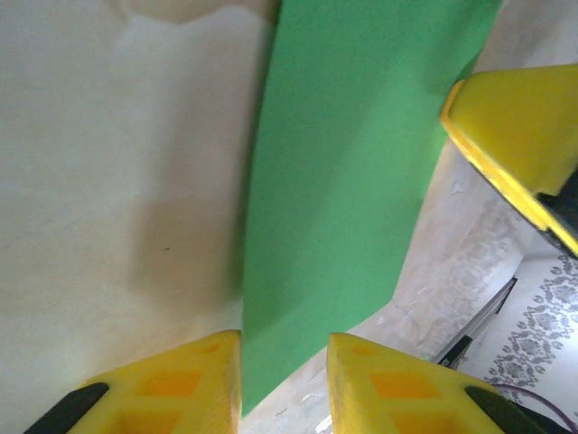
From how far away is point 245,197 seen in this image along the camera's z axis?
79 mm

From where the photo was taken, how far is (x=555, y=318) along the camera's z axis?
1.937ft

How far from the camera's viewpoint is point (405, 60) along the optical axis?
9.7cm

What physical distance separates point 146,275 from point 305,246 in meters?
0.047

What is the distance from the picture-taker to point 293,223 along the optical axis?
3.73 inches

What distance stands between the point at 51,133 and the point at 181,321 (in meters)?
0.050

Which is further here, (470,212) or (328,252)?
(470,212)

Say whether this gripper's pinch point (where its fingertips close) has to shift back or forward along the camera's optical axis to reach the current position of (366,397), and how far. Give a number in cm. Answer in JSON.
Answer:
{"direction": "back", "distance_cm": 3.3}

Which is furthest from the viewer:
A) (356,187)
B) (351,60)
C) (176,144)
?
(356,187)

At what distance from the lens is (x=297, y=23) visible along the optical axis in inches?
2.65

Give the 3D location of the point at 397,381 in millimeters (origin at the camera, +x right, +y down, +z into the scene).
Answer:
(23, 33, 71)

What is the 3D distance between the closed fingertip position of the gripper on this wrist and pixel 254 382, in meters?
0.031

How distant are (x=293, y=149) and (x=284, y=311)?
0.173 feet

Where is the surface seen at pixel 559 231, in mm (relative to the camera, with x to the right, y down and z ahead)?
(76, 3, 96)

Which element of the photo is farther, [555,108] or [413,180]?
[413,180]

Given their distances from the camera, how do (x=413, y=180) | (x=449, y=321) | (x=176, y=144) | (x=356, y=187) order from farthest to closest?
(x=449, y=321)
(x=413, y=180)
(x=356, y=187)
(x=176, y=144)

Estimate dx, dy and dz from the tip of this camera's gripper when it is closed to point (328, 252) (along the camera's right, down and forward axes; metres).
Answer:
(0.014, -0.024, 0.021)

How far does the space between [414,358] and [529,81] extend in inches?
2.98

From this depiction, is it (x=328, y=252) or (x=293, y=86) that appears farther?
(x=328, y=252)

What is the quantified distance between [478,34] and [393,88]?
1.88 inches

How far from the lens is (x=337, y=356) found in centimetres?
7.9

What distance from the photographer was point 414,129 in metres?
0.118

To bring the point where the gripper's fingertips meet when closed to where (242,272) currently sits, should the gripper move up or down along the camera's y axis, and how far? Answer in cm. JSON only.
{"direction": "up", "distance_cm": 2.1}

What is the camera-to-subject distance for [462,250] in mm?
245

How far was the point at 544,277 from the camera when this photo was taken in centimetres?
59.1

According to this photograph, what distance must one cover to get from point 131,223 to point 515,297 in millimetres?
735

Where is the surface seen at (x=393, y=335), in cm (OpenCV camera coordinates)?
(6.8, 7.1, 21.9)
